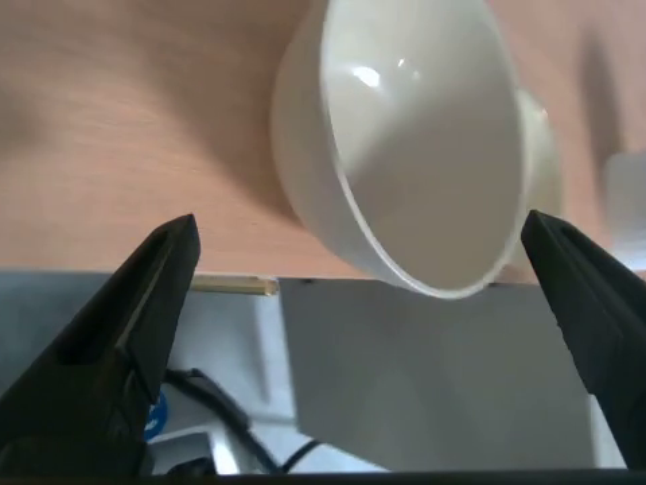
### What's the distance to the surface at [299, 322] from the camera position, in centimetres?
The camera is 100.8 centimetres from the surface at [299, 322].

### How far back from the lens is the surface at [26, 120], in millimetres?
139 millimetres, roughly.

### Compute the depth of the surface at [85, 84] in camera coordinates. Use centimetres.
Depth: 15.0 centimetres.

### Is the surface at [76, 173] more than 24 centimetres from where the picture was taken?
Nope.

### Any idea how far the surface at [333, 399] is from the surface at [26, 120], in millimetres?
Around 891 millimetres.

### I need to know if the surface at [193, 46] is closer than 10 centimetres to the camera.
Nope.

